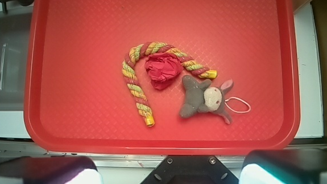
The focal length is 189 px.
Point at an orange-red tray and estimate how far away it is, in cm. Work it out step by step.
Position in the image: (78, 30)
Opposite edges: (28, 58), (296, 58)
Apparent size = 296 − 28 = 268 px
Physical size ≈ 41.7 cm
Depth = focal length × physical size ÷ apparent size = 189 × 41.7 ÷ 268 = 29.4 cm
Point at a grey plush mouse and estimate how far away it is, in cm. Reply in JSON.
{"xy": [203, 98], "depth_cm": 26.3}
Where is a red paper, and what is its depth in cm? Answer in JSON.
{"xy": [163, 70], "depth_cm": 25.9}
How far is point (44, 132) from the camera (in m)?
0.284
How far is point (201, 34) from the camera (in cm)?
29.6
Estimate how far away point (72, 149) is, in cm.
27.6
